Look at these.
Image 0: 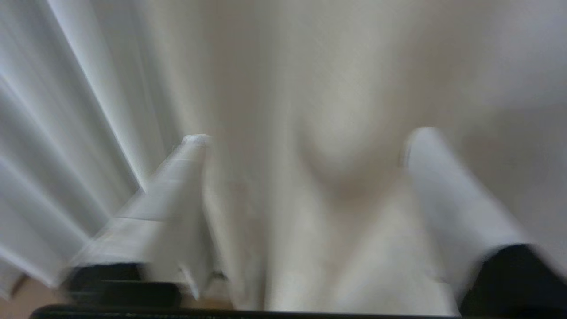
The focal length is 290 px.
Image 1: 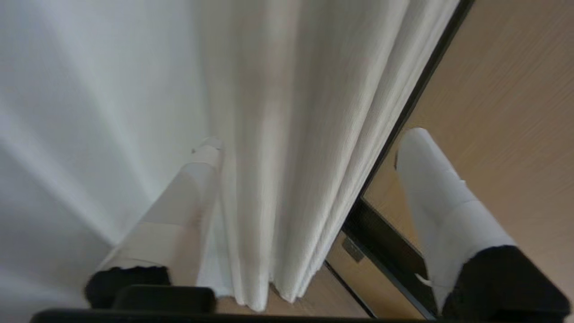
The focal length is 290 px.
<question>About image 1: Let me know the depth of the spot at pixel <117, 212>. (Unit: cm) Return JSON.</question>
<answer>{"result_cm": 44.0}</answer>
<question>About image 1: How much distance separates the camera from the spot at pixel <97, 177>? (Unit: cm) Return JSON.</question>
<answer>{"result_cm": 38.3}</answer>
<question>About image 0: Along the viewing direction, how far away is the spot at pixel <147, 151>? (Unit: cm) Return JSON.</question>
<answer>{"result_cm": 49.0}</answer>
